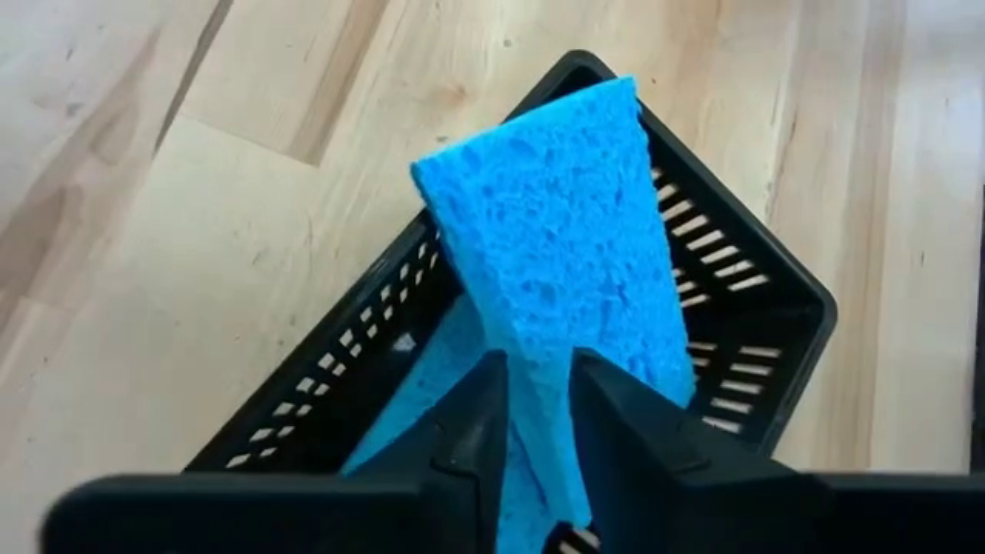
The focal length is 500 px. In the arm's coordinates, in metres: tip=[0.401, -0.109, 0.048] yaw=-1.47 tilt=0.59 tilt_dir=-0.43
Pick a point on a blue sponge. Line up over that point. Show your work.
Blue sponge: at (562, 277)
Spot straight below the gripper: (542, 368)
Gap right in the picture ≈ 0.002 m
Gap up in the picture ≈ 0.020 m
Picture right, in the arm's axes = (cos(yaw), sin(yaw)) = (cos(-1.47), sin(-1.47)) = (0.101, -0.995)
Picture up, in the arm's axes = (-sin(yaw), cos(yaw)) = (0.995, 0.101)
Move = gap right · picture right + gap up · picture up = 0.002 · (0.101, -0.995) + 0.020 · (0.995, 0.101) = (0.020, 0.000) m
New position = tip + move = (0.401, -0.109) + (0.020, 0.000) = (0.421, -0.109) m
Distance to move = √(0.020² + 0.000²) = 0.02000 m
Lined up before the move (within 0.02 m)? 0.02000 ≥ 0.02, so no
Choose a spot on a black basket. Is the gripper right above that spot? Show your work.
Black basket: at (739, 333)
Spot straight below the gripper: (542, 368)
Gap right in the picture ≈ 0.071 m
Gap up in the picture ≈ 0.010 m
Picture right, in the arm's axes = (cos(yaw), sin(yaw)) = (cos(-1.47), sin(-1.47)) = (0.101, -0.995)
Picture up, in the arm's axes = (-sin(yaw), cos(yaw)) = (0.995, 0.101)
Move = gap right · picture right + gap up · picture up = 0.071 · (0.101, -0.995) + 0.010 · (0.995, 0.101) = (0.017, -0.070) m
New position = tip + move = (0.401, -0.109) + (0.017, -0.070) = (0.418, -0.179) m
Distance to move = √(0.017² + (-0.070)²) = 0.072 m
Lined up (within 0.02 m)? 0.072 ≥ 0.02, so no
